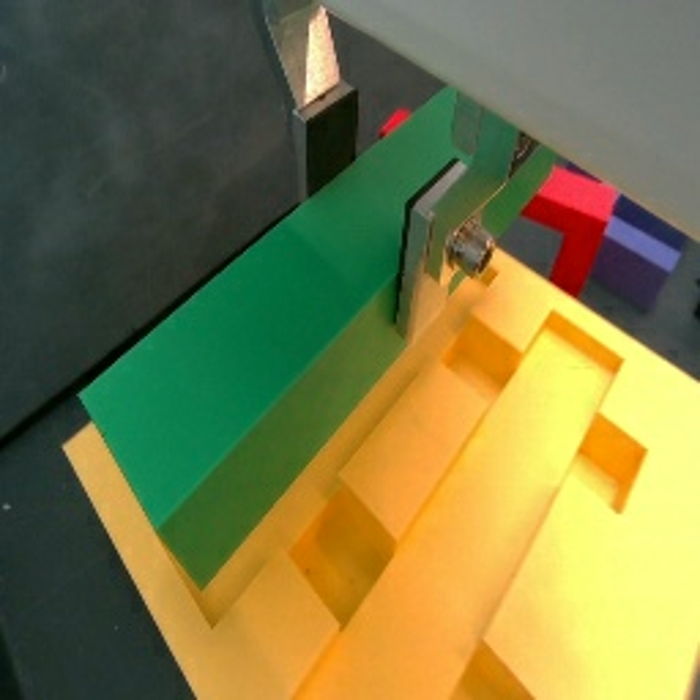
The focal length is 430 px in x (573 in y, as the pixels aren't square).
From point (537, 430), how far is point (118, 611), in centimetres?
about 21.6 cm
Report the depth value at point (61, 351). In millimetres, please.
about 268 mm
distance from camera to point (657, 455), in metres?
about 0.189 m
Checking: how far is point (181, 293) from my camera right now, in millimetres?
about 309 mm
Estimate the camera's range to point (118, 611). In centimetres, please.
about 20.9 cm
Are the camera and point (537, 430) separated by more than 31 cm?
no
